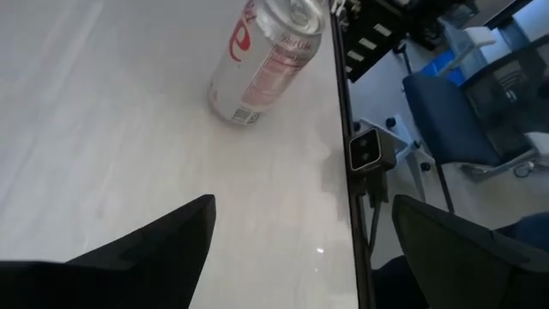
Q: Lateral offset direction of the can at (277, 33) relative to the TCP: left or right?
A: left
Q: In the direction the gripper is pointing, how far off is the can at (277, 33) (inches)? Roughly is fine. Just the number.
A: 5
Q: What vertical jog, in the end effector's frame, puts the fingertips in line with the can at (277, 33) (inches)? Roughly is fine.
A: 3 up
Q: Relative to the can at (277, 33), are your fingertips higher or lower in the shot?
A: lower
